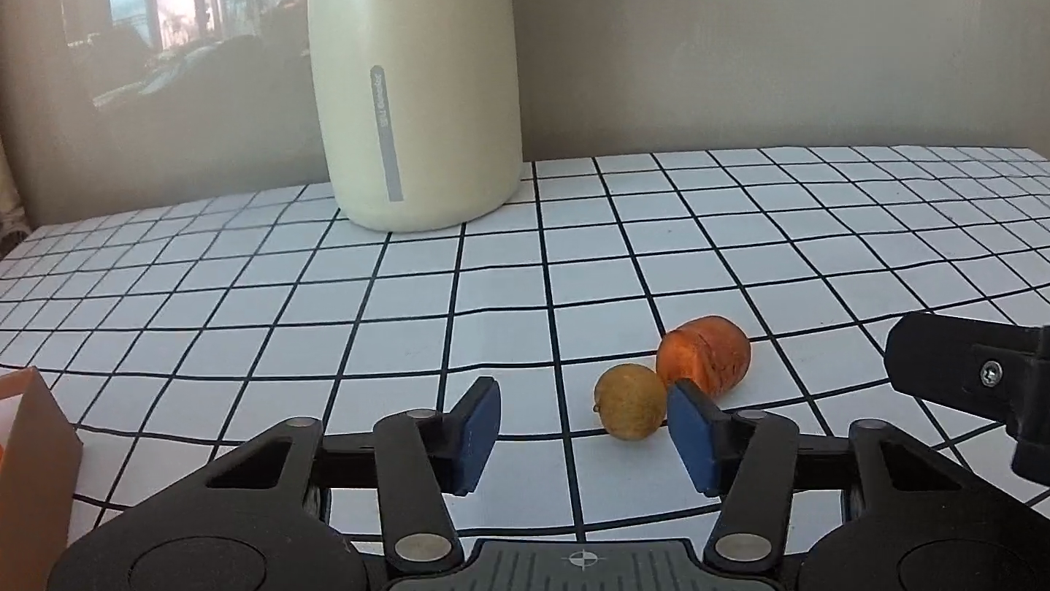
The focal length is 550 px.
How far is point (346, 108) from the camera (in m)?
0.280
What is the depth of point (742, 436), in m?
0.095
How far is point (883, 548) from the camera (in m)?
0.055
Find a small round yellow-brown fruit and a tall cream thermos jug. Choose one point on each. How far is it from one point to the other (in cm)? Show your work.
Small round yellow-brown fruit: at (630, 391), depth ≈ 17.4 cm
Tall cream thermos jug: at (411, 32), depth ≈ 26.4 cm
Difference across the image ≈ 19.6 cm
Depth difference = 26.4 - 17.4 = 9.0 cm
Total distance = √(difference across the image² + depth difference²) = √(19.6² + 9.0²) = 21.6 cm
